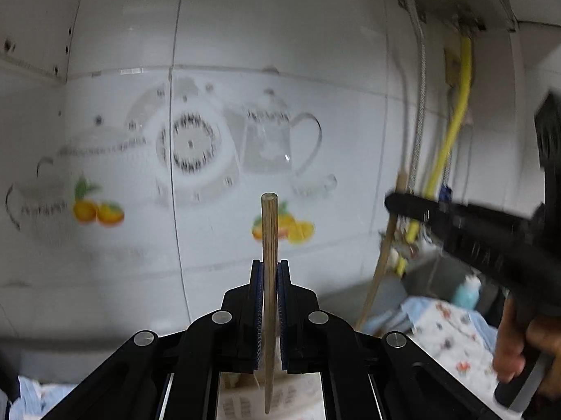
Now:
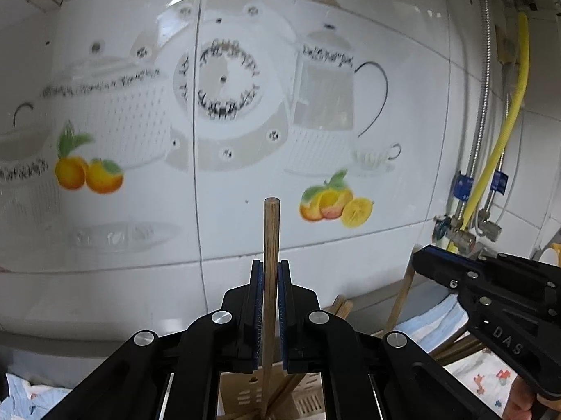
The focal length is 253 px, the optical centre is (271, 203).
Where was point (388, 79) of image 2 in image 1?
[320, 125]
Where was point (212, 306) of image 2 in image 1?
[192, 308]
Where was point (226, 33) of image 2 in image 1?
[190, 109]
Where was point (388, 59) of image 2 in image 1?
[321, 108]
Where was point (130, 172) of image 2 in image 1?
[129, 211]
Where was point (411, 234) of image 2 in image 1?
[356, 247]
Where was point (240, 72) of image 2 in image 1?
[202, 137]
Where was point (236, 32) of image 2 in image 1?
[198, 107]
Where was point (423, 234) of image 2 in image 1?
[368, 247]
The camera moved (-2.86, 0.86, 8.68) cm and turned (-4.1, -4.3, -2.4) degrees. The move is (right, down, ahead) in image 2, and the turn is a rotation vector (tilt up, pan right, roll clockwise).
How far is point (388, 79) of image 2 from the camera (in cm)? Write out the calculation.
Same point in image 1: (320, 125)
Lens distortion: too large to triangulate
Depth ~ 22.9 cm
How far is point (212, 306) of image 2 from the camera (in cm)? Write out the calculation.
Same point in image 1: (192, 308)
Lens distortion: too large to triangulate
Depth ~ 26.1 cm
